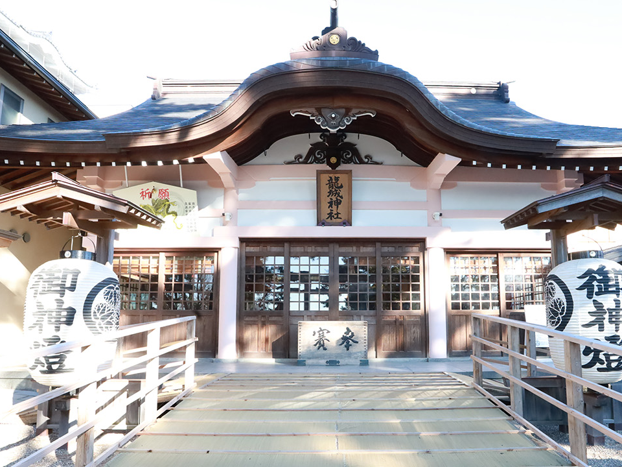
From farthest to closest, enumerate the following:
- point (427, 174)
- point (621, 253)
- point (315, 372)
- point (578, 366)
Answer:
point (621, 253), point (427, 174), point (315, 372), point (578, 366)

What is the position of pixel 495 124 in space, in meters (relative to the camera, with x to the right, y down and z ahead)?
(3.46, -2.03, 8.82)

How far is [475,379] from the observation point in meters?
5.40

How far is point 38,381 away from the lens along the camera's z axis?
184 inches

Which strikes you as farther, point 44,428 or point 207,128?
point 207,128

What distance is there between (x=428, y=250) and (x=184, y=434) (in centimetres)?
539

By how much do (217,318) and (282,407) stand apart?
12.8ft

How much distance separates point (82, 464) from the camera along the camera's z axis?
139 inches

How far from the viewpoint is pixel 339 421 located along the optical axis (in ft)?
14.3

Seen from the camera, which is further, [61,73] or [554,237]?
[61,73]

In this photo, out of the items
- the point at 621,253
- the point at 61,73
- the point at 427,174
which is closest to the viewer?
the point at 427,174

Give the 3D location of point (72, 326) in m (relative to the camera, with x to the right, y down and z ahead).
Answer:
(-2.25, 0.88, 4.76)

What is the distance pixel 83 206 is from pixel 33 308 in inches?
45.8

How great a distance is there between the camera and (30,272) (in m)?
9.31

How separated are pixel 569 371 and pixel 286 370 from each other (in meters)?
4.33

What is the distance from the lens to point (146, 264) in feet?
29.0

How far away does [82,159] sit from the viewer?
7593 mm

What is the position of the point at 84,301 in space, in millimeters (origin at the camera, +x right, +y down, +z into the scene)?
(-2181, 655, 4855)

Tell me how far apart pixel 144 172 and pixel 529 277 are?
7084 mm

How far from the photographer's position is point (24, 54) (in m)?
8.68

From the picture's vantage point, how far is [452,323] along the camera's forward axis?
27.4 feet

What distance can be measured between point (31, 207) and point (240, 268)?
3.76m

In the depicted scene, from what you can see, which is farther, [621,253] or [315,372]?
[621,253]
